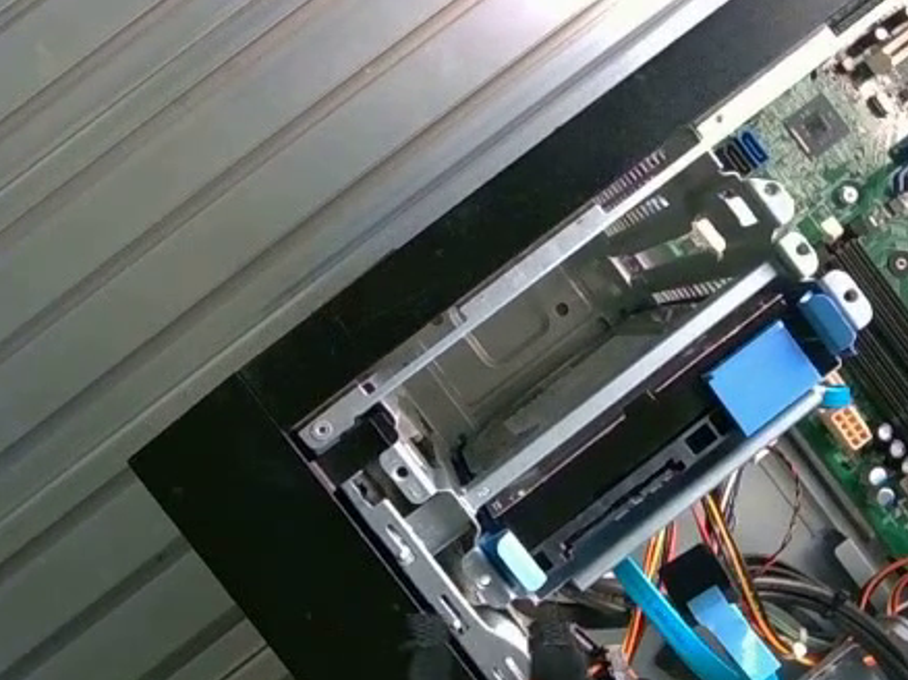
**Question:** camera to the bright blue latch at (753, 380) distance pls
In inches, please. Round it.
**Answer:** 9 in

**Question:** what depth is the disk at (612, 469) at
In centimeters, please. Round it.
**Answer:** 22 cm

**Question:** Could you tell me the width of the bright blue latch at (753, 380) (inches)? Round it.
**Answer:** 1 in

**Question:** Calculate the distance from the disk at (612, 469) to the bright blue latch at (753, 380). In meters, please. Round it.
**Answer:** 0.04 m

